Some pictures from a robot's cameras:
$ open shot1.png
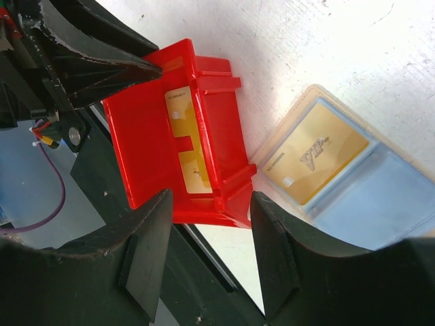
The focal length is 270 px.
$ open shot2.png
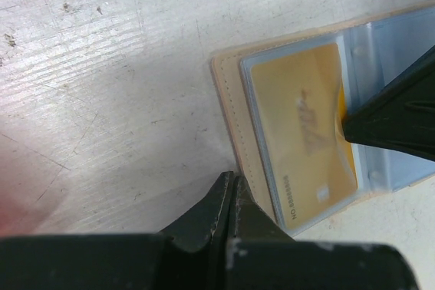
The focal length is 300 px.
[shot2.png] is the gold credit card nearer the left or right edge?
right

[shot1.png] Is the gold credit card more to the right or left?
right

